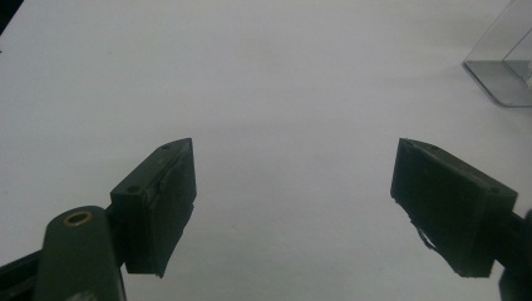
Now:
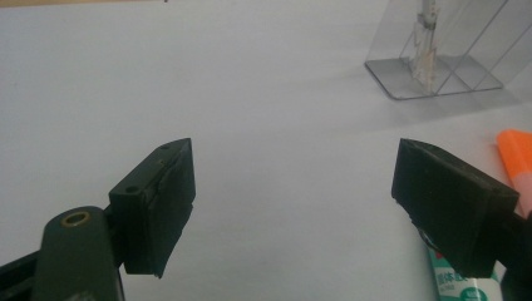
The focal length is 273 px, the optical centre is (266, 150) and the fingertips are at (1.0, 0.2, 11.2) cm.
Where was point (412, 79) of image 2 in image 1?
[524, 86]
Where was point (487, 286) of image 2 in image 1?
out of view
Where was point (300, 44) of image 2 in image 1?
[389, 38]
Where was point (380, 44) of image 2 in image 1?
[485, 44]
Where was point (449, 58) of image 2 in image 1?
out of view
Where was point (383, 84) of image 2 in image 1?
[487, 88]
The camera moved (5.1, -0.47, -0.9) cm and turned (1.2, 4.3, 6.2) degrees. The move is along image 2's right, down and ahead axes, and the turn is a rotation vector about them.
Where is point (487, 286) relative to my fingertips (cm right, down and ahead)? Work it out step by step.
Match in image 1: out of view, so can't triangulate
Depth: about 11.7 cm
Right of the camera = (x - centre x) * depth / focal length = (487 - 266) * 11.7 / 273 = 9.5 cm
Down from the camera = (y - centre y) * depth / focal length = (286 - 150) * 11.7 / 273 = 5.8 cm
Offset = (right, down, depth) - fingertips = (9.5, 5.8, 11.7) - (1.0, 0.2, 11.2) = (8.5, 5.6, 0.5) cm
Between the fingers? no
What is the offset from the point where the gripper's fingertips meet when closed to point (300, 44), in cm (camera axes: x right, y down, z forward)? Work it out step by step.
Match in image 1: (389, 38)
Lens distortion: small
With the camera's turn undone = (389, 38) rotated by (-1.2, -4.3, -6.2) degrees = (352, 37)
Disparity in x = 352 - 300 = 52 px
Pixels from centre = 352 - 266 = 86 px
Depth = (focal length * move right - pixels from centre * move ahead) / disparity = (273 * 5.1 - 86 * (-0.9)) / 52 = (1392.3 - (-77.4)) / 52 = 1469.7 / 52 = 28.3 cm
Right of the camera = (x - centre x) * depth / focal length = (300 - 266) * 28.3 / 273 = 3.5 cm
Down from the camera = (y - centre y) * depth / focal length = (44 - 150) * 28.3 / 273 = -11.0 cm
Offset = (right, down, depth) - fingertips = (3.5, -11.0, 28.3) - (1.0, 0.2, 11.2) = (2.5, -11.2, 17.1) cm
Between the fingers? no
